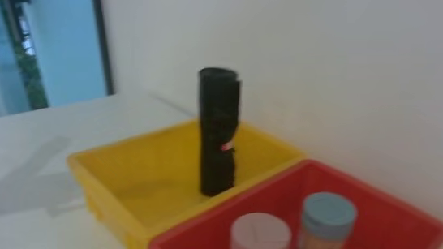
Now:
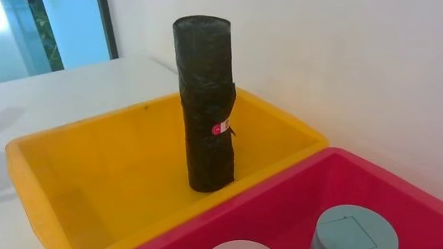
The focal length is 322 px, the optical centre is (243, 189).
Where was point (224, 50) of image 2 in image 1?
[234, 92]
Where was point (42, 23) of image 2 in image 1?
[19, 57]
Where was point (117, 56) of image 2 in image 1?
[113, 92]
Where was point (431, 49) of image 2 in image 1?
[370, 92]
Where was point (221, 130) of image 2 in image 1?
[227, 147]
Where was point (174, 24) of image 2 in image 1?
[197, 73]
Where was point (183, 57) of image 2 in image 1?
[205, 96]
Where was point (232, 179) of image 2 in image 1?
[231, 185]
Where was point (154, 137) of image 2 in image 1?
[169, 156]
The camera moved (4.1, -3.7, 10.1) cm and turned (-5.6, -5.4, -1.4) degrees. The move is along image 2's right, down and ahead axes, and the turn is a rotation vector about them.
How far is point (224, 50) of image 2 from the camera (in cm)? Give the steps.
In image 1: (234, 92)
Lens distortion: small
Without the rotation = (234, 92) rotated by (5.6, 5.4, 1.4) degrees = (267, 56)
Shift in x = 267 - 224 = 43 px
Pixels from centre = 267 - 243 = 24 px
Depth = (focal length * move right - pixels from centre * move ahead) / shift = (322 * 4.1 - 24 * 10.1) / 43 = (1320.2 - 242.4) / 43 = 1077.8 / 43 = 25.1 cm
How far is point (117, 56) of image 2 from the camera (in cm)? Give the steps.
In image 1: (113, 92)
Lens distortion: small
Without the rotation = (113, 92) rotated by (5.6, 5.4, 1.4) degrees = (146, 58)
Shift in x = 146 - 117 = 29 px
Pixels from centre = 146 - 243 = -97 px
Depth = (focal length * move right - pixels from centre * move ahead) / shift = (322 * 4.1 - (-97) * 10.1) / 29 = (1320.2 - (-979.7)) / 29 = 2299.9 / 29 = 79.3 cm
